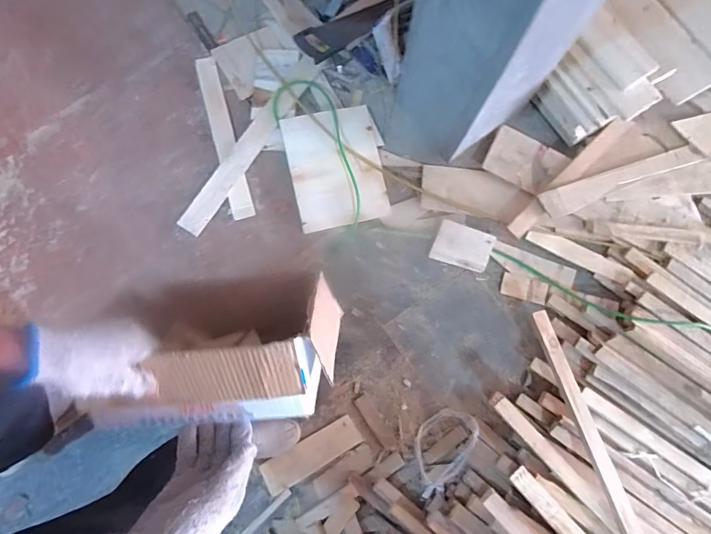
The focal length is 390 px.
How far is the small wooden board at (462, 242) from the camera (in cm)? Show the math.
Opposite edges: (435, 237), (489, 257)
True size ~ 16.5 cm
Size in the image = sqrt((489 - 435)**2 + (257 - 237)**2) = 58 px
Distance = focal length * true size / size in the image = 390 * 16.5 / 58 = 110.9 cm
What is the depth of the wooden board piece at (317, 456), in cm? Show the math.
Opposite edges: (264, 483), (357, 429)
True size ~ 27.4 cm
Size in the image = sqrt((357 - 264)**2 + (483 - 429)**2) = 108 px
Distance = focal length * true size / size in the image = 390 * 27.4 / 108 = 98.9 cm
